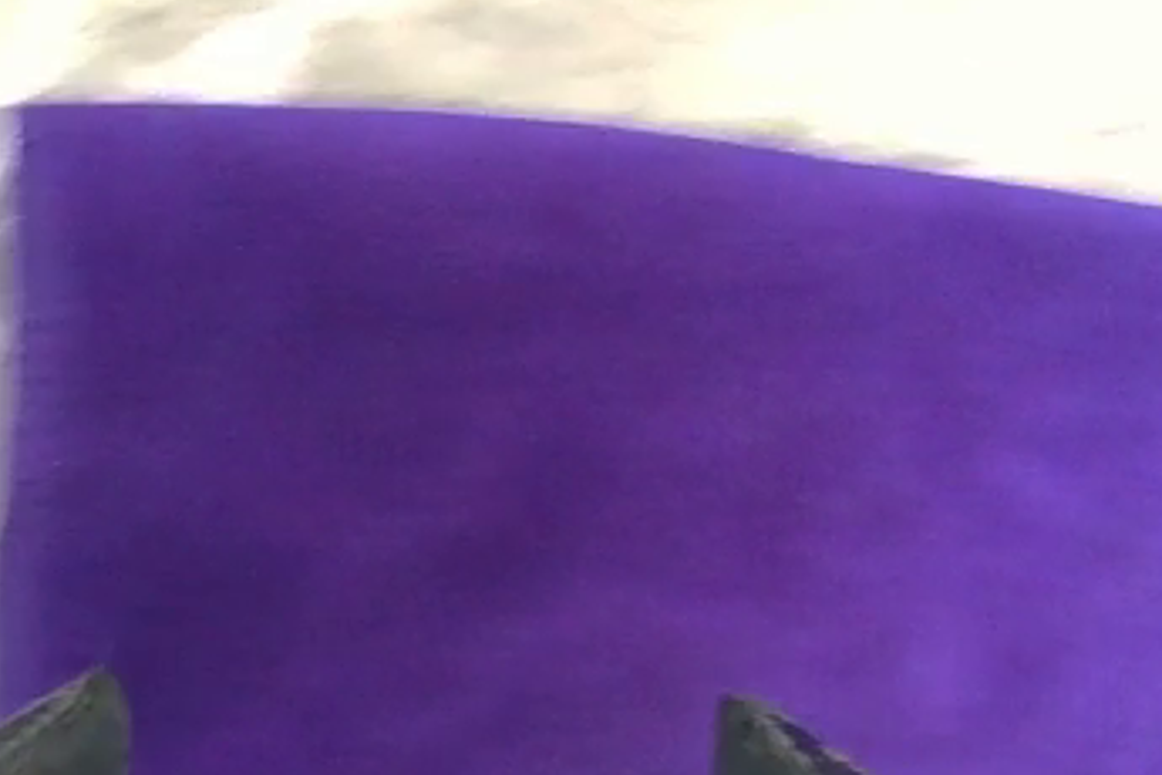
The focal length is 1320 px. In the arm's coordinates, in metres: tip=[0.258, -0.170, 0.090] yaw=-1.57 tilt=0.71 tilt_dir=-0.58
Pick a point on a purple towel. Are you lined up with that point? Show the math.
Purple towel: at (453, 449)
Going straight down, the gripper lands at: (247, 552)
Offset right in the image ≈ 0.033 m
Offset up in the image ≈ 0.015 m
Image right, in the arm's axes = (cos(yaw), sin(yaw)) = (cos(-1.57), sin(-1.57)) = (0.001, -1.000)
Image up, in the arm's axes = (-sin(yaw), cos(yaw)) = (1.000, 0.001)
Move = offset right × image right + offset up × image up = 0.033 × (0.001, -1.000) + 0.015 × (1.000, 0.001) = (0.015, -0.033) m
Target = tip + move = (0.258, -0.170) + (0.015, -0.033) = (0.273, -0.203) m
Distance to move = √(0.015² + (-0.033)²) = 0.036 m
Lined up (within 0.02 m)? 0.036 ≥ 0.02, so no
